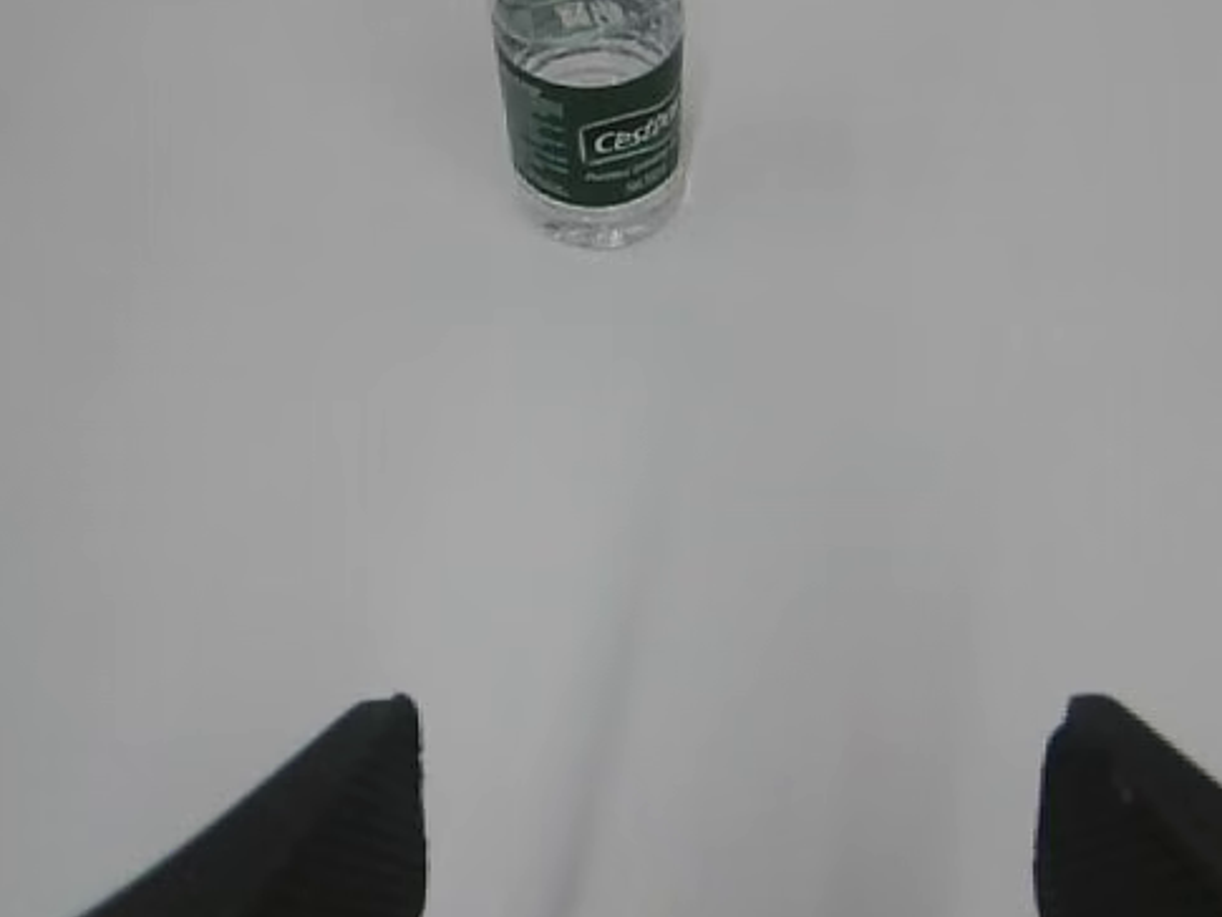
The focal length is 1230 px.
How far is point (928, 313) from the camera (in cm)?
44.2
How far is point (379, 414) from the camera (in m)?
0.408
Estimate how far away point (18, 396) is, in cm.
40.2
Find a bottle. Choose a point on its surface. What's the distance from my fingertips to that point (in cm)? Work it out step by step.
Where the fingertips would meet: pixel (727, 741), depth ≈ 12.1 cm
Bottle: pixel (588, 107), depth ≈ 38.6 cm
Ahead = object depth − fingertip depth = 38.6 − 12.1 = 26.5 cm
Right of the fingertips ≈ -4.6 cm
Down from the fingertips ≈ -14.2 cm
Distance = √(ahead² + right² + down²) = √(26.5² + (-4.6)² + (-14.2)²) = 30.4 cm
